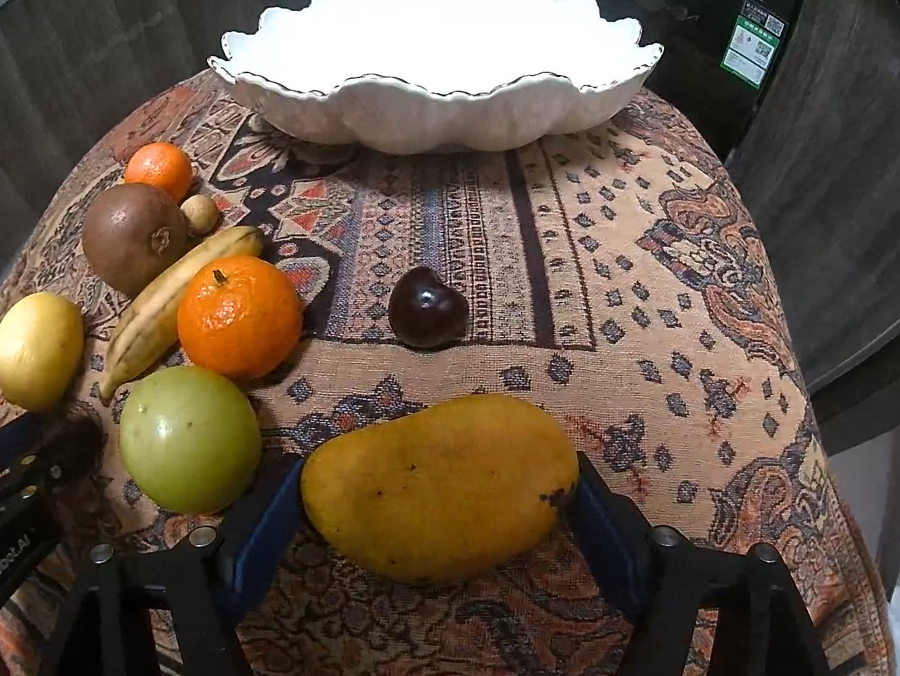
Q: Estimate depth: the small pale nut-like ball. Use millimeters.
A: 165
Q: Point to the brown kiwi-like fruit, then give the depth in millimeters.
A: (132, 235), 128 mm
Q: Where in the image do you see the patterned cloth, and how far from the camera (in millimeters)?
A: (646, 271), 155 mm
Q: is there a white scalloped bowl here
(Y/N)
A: Y
